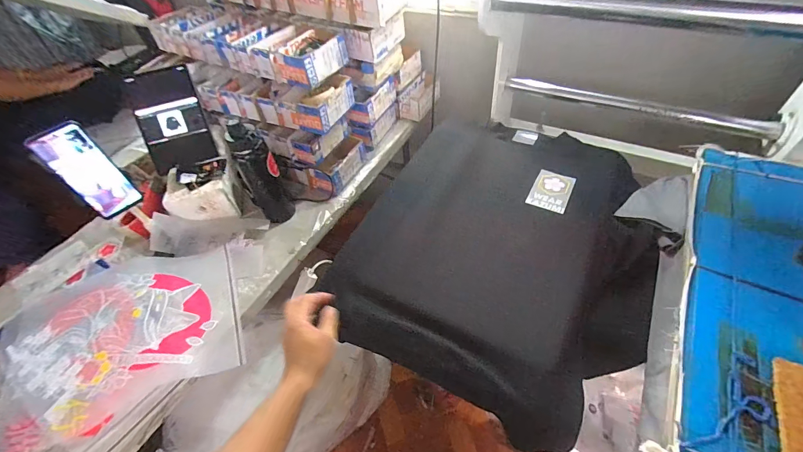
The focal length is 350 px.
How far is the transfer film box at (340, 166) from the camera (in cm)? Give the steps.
Edge pixels: (311, 187), (363, 142)
Physical size ≈ 19.2 cm
Size in pixels = sqrt((363 - 311)^2 + (187 - 142)^2) = 69 px
Distance from the camera = focal length * physical size / size in pixels = 350 * 19.2 / 69 = 97.4 cm
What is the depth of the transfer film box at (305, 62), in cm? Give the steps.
Edge pixels: (277, 80), (343, 37)
Physical size ≈ 19.4 cm
Size in pixels = sqrt((343 - 277)^2 + (80 - 37)^2) = 79 px
Distance from the camera = focal length * physical size / size in pixels = 350 * 19.4 / 79 = 85.9 cm
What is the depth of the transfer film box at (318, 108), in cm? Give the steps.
Edge pixels: (300, 129), (350, 79)
Physical size ≈ 17.8 cm
Size in pixels = sqrt((350 - 300)^2 + (129 - 79)^2) = 71 px
Distance from the camera = focal length * physical size / size in pixels = 350 * 17.8 / 71 = 87.7 cm
